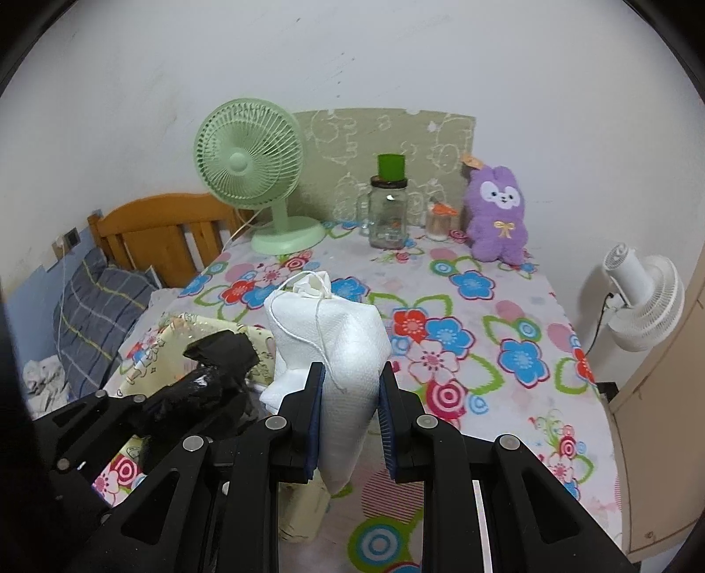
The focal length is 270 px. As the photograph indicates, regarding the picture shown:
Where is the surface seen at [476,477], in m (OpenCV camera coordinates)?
(0.040, 0.055, 0.065)

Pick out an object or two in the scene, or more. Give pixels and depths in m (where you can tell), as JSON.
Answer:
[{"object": "flowered tablecloth", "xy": [485, 353], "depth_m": 0.322}, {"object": "white drawstring cloth bag", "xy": [335, 348], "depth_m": 0.112}, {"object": "purple plush toy", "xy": [498, 216], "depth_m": 0.463}, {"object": "small jar", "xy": [439, 223], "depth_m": 0.548}, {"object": "green desk fan", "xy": [251, 176], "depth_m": 0.409}, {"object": "white fan", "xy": [643, 300]}]

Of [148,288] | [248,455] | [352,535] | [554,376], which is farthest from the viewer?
[148,288]

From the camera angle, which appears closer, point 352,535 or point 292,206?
point 352,535

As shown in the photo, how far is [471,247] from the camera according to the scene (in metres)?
0.550

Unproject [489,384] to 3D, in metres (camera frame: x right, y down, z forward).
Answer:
(0.167, 0.099, 0.284)

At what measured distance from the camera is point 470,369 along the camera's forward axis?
1.002 feet

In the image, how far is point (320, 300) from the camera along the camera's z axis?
0.122 metres

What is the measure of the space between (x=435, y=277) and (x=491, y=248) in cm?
14.4

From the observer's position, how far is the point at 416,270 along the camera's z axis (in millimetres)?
480

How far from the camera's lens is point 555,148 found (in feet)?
1.398

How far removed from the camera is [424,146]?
0.522 m

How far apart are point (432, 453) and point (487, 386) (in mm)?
262

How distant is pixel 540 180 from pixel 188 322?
29.31 inches

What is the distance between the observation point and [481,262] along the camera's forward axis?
0.499 m

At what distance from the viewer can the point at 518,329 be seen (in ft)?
1.148

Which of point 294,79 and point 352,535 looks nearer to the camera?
point 352,535

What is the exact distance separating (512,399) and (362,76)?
65.5 centimetres
